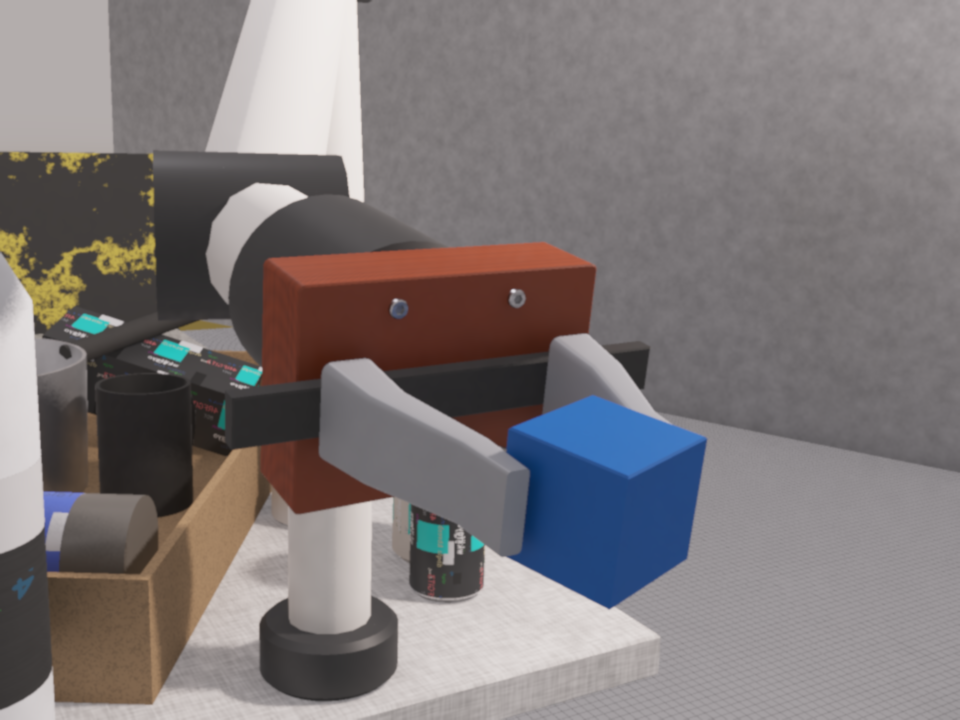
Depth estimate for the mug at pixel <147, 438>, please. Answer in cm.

about 86 centimeters

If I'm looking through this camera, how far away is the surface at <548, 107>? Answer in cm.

about 417 centimeters

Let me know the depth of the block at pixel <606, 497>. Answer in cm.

about 21 centimeters

